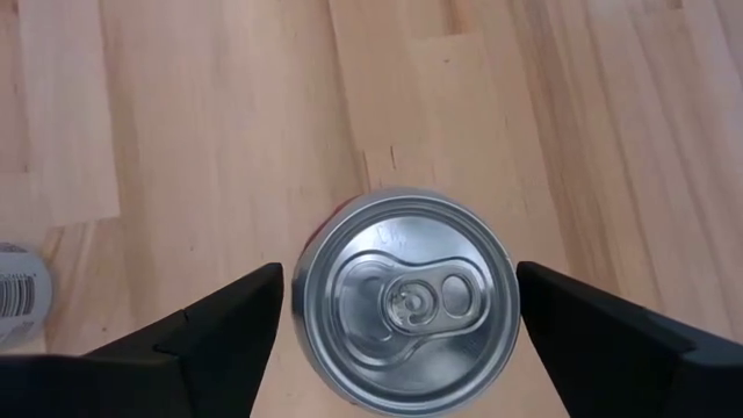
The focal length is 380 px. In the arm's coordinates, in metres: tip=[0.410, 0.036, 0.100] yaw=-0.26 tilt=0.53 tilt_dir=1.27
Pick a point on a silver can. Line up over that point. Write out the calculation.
Silver can: at (406, 286)
Spot straight below the gripper: (405, 275)
Offset right in the picture ≈ -0.001 m
Offset up in the picture ≈ -0.003 m
Picture right, in the arm's axes = (cos(yaw), sin(yaw)) = (cos(-0.26), sin(-0.26)) = (0.966, -0.257)
Picture up, in the arm's axes = (-sin(yaw), cos(yaw)) = (0.257, 0.966)
Move = offset right × picture right + offset up × picture up = -0.001 × (0.966, -0.257) + (-0.003) × (0.257, 0.966) = (-0.002, -0.003) m
New position = tip + move = (0.410, 0.036) + (-0.002, -0.003) = (0.408, 0.033) m
Length of the move = √((-0.002)² + (-0.003)²) = 0.004 m
Lined up to begin with (within 0.02 m)? 0.004 < 0.02, so yes
